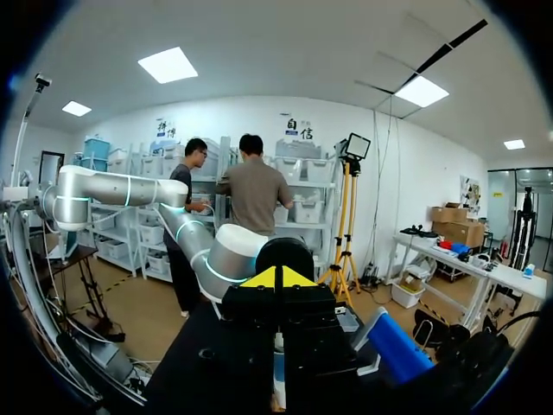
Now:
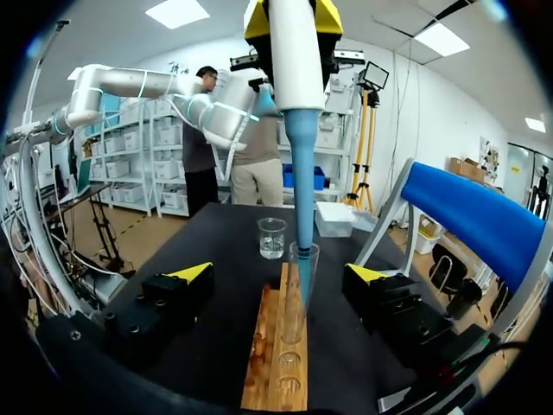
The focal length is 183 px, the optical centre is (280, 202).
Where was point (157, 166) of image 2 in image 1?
[143, 230]
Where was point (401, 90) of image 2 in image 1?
[381, 149]
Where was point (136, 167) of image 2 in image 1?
[122, 222]
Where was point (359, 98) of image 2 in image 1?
[340, 170]
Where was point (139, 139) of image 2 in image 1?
hidden
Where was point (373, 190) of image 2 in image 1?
[356, 255]
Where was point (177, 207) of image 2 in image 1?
[162, 273]
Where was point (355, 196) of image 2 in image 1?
[338, 268]
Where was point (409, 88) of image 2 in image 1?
[389, 146]
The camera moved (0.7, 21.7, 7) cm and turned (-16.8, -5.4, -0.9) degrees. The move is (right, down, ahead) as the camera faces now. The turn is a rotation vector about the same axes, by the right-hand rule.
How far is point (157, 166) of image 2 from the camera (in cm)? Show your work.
Same point in image 1: (143, 230)
Lens distortion: too large to triangulate
Depth by eye ≈ 187.3 cm
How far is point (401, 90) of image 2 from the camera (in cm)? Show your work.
Same point in image 1: (381, 149)
Lens distortion: too large to triangulate
Depth by eye ≈ 180.0 cm
